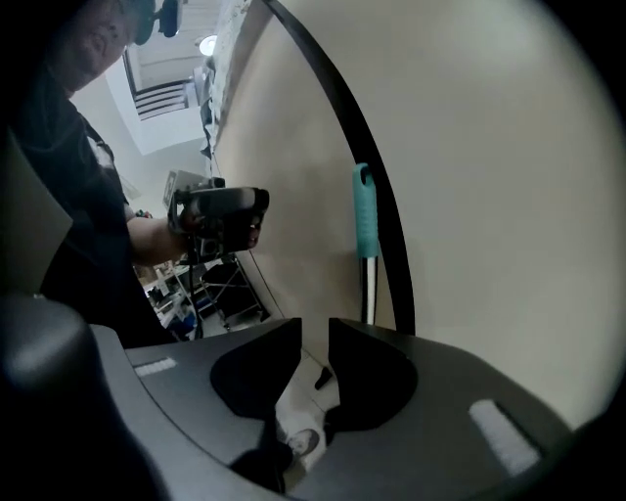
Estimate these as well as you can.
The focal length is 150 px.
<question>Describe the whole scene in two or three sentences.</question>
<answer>A wide-angle view shows the dark jaws of a gripper at the bottom, with a teal-handled tool on a metal shaft just beyond them, against a pale surface crossed by a curved black strip. On the left, a person in dark clothing stands with an arm extended near a dark handheld device. Behind them is a bright indoor space with a white ceiling and some clutter lower down.</answer>
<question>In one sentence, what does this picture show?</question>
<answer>It shows a fisheye view from a gripper indoors, with its dark jaws near a tool that has a metal shaft, and a person in dark clothing at the left.</answer>
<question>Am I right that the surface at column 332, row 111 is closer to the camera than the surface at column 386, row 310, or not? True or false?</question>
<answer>True.</answer>
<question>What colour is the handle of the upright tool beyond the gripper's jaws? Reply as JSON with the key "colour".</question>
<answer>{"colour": "teal"}</answer>
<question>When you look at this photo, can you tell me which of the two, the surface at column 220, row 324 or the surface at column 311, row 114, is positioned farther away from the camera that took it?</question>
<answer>The surface at column 220, row 324.</answer>
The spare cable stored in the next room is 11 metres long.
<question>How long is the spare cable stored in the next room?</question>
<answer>11 metres</answer>
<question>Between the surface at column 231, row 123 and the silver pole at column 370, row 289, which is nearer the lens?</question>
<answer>The silver pole at column 370, row 289.</answer>
